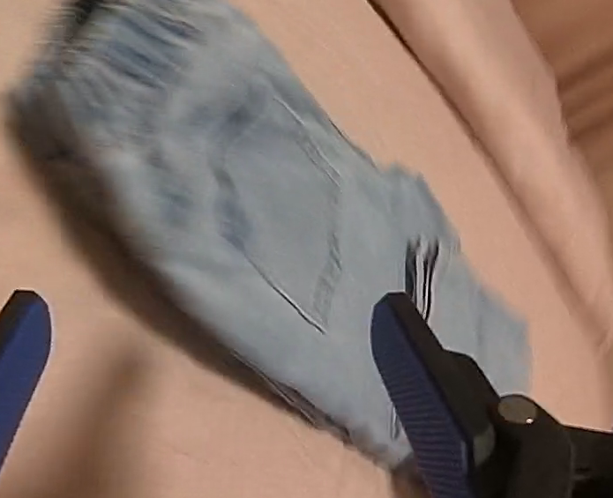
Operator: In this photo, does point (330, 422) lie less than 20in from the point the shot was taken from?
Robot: Yes.
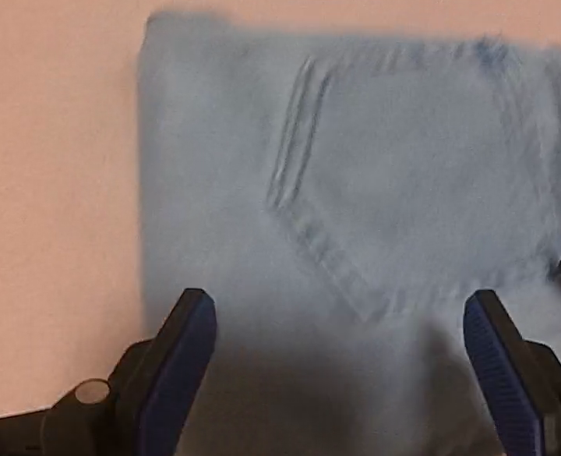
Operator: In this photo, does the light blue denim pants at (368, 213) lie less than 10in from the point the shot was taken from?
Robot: Yes.
